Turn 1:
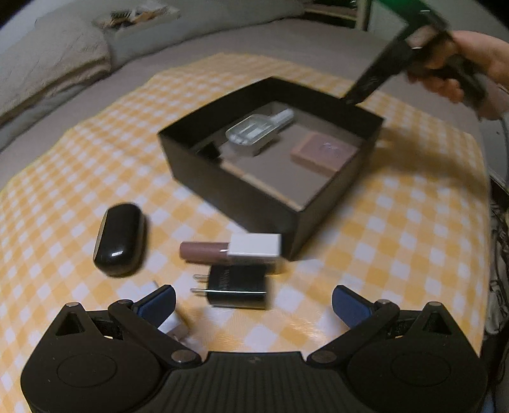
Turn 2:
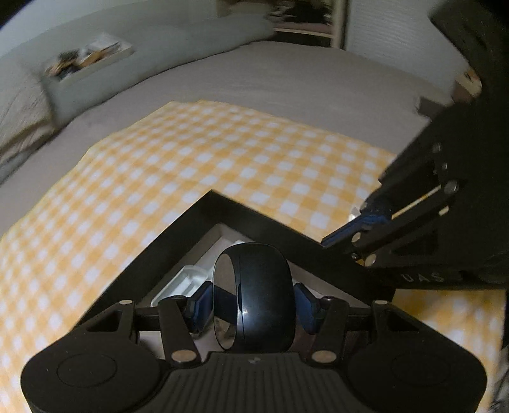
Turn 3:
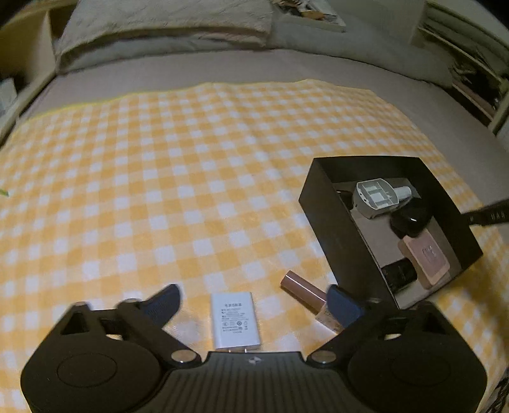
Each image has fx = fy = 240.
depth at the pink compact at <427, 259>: 24.8 cm.
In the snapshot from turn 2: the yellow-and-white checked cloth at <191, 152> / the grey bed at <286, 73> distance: 54.2 cm.
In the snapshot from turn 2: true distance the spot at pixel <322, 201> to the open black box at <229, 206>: 13.8 cm.
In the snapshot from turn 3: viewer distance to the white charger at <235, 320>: 17.8 cm.
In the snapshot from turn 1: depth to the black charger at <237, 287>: 17.2 cm.
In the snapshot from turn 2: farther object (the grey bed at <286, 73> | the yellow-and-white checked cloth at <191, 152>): The grey bed.
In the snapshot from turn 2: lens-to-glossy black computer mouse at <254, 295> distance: 12.0 cm.
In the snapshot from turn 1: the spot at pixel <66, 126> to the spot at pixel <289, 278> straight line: 60.9 cm.
